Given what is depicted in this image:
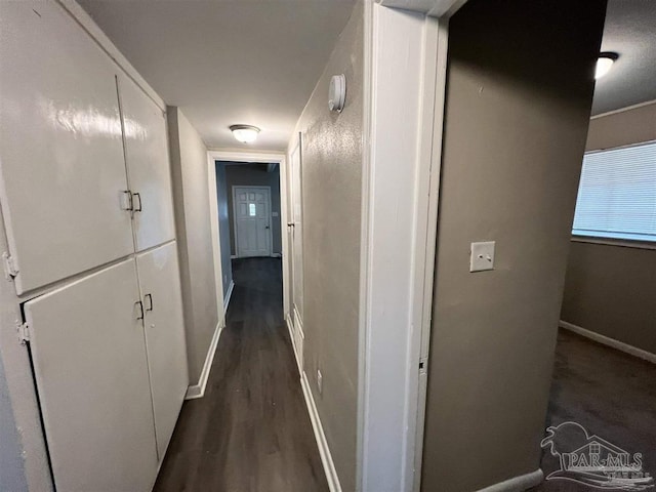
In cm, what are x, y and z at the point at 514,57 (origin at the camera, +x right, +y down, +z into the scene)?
(69, -70, 99)

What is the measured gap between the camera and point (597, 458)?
1.54 meters

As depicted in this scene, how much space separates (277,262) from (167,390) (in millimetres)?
5407

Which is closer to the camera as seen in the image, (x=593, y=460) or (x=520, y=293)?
(x=520, y=293)

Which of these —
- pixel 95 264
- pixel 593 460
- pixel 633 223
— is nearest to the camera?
pixel 95 264

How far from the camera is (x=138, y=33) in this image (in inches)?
40.4

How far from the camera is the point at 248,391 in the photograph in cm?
212

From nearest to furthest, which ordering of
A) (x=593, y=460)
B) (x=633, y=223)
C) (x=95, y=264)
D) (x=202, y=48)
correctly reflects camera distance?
(x=95, y=264) → (x=202, y=48) → (x=593, y=460) → (x=633, y=223)

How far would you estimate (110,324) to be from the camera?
1002 millimetres

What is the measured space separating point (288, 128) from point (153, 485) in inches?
96.4

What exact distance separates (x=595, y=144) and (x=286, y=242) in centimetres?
350

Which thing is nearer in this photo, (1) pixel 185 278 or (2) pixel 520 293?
(2) pixel 520 293

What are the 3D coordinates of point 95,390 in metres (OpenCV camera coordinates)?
(-0.78, 0.49, 0.90)

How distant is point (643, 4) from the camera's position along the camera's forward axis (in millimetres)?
1180

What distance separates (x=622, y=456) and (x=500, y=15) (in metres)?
2.38

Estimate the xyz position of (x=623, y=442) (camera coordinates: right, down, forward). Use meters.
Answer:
(1.80, 1.19, 1.62)

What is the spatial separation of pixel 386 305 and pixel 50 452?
1017mm

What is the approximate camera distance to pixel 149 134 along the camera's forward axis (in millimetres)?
1451

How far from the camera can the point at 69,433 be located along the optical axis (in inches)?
30.6

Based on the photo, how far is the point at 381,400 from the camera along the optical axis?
3.05 ft

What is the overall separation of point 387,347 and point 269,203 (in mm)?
7057

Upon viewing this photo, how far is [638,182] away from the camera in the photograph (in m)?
2.48

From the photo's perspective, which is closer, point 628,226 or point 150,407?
point 150,407
